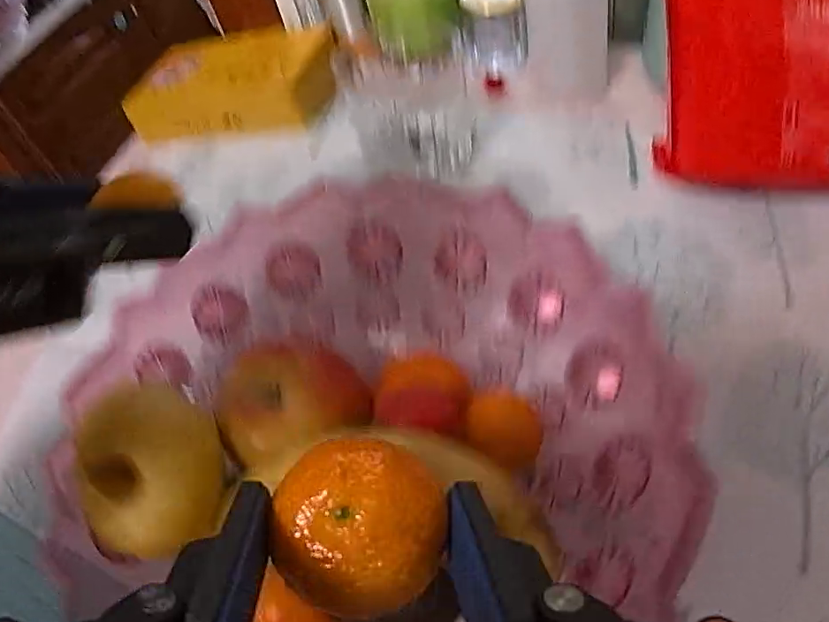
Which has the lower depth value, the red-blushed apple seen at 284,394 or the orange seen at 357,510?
the orange
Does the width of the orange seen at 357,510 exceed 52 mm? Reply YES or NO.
NO
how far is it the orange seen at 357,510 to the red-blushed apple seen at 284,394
123 mm
